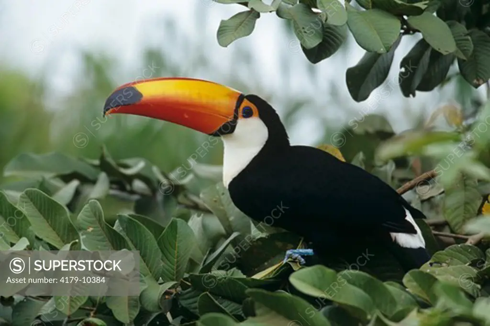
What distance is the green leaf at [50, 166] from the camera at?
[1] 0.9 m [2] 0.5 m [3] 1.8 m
3

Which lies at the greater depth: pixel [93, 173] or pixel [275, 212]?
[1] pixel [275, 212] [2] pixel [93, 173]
2

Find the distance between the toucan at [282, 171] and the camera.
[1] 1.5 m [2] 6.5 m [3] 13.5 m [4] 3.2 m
1

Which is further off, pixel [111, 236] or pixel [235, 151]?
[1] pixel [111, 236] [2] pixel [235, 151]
2

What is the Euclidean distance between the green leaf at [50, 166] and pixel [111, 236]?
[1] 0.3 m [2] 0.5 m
2

